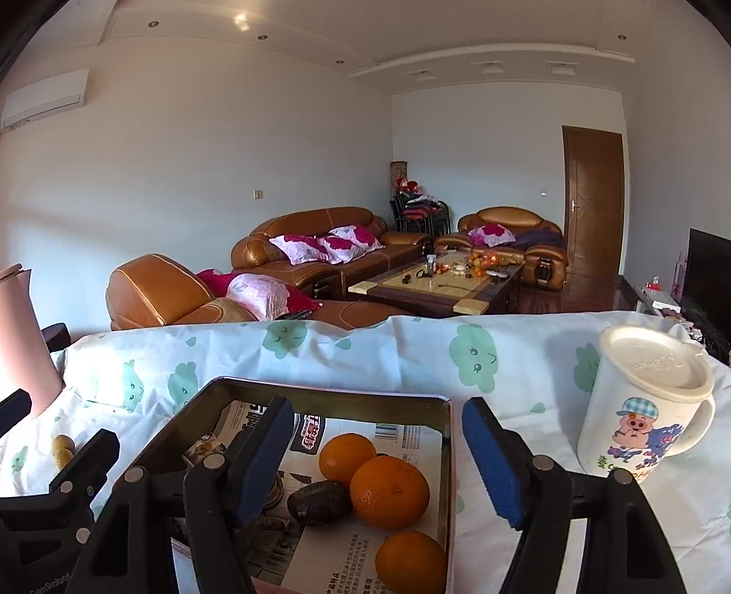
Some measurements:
The point at (375, 265) is how far from the camera? -> 2.66 m
The point at (391, 298): less than 3 m from camera? -> yep
Depth to the point at (346, 179), please. -> 3.63 m
So how far away from us is the point at (517, 323) in this picture? -> 0.26 m
how far away is the point at (375, 265) from the point at (391, 298) -> 1.15 m
Let me know the depth of the point at (591, 286). -> 2.98 m
Depth reading at the point at (215, 522)? -> 0.05 m
